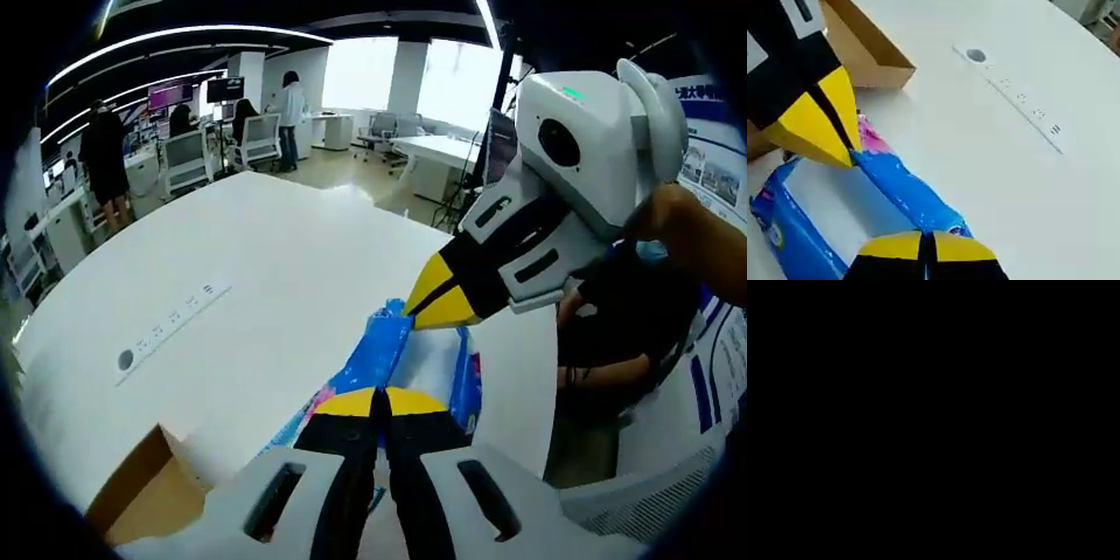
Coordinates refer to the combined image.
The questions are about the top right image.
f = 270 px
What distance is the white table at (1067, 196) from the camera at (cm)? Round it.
It's roughly 37 cm from the lens.
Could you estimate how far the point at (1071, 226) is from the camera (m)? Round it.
It's about 0.34 m away.
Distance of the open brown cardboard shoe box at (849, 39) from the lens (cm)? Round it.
Approximately 41 cm.
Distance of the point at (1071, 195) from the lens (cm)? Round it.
The depth is 37 cm.
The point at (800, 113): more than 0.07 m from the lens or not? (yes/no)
yes
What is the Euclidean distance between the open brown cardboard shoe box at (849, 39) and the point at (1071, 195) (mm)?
It comes to 445 mm.
